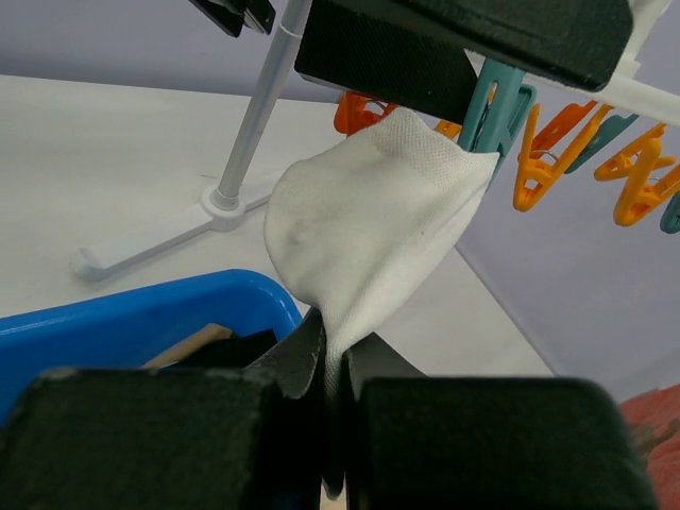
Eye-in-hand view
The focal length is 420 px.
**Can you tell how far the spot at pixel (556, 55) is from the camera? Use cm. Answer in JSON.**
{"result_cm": 7.2}

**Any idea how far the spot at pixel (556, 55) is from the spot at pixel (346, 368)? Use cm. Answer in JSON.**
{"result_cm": 6.9}

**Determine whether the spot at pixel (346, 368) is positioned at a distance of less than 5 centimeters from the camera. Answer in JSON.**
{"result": false}

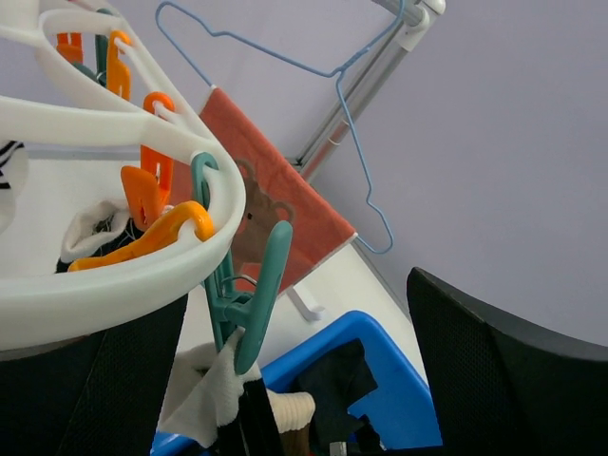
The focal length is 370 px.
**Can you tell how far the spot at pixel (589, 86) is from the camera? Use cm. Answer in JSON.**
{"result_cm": 64.5}

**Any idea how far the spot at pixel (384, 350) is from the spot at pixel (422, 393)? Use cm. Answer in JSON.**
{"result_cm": 7.4}

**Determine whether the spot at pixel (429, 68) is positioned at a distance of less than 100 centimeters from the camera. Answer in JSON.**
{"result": true}

